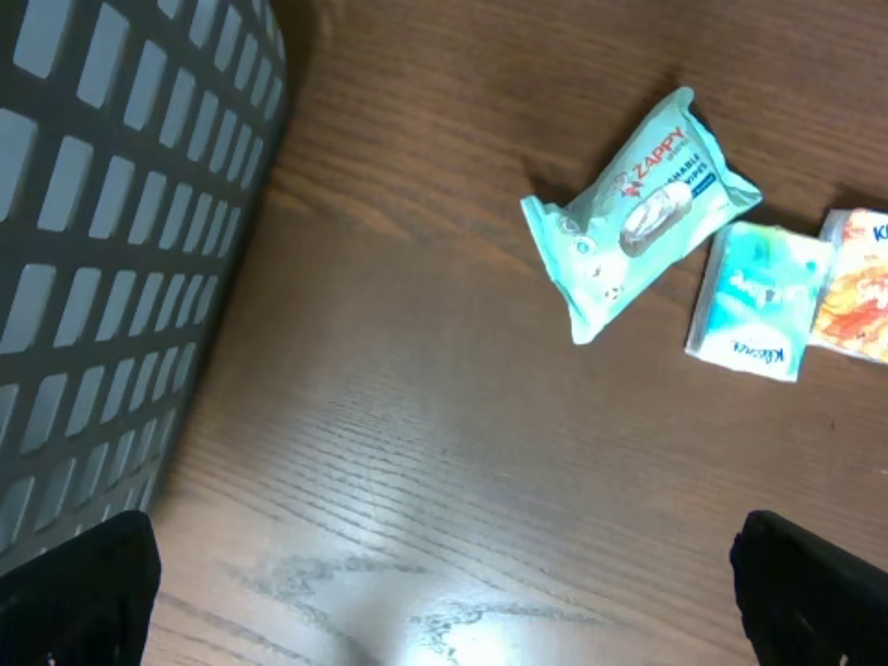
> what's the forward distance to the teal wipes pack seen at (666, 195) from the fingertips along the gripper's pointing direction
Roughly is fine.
23 cm
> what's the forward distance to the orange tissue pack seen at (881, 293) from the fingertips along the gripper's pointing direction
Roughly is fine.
21 cm
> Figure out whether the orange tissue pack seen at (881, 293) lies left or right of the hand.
right
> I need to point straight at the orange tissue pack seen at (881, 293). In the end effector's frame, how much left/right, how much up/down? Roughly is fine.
22 cm to the right, 4 cm down
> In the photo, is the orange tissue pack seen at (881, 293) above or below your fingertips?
above
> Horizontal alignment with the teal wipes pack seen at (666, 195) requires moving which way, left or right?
right
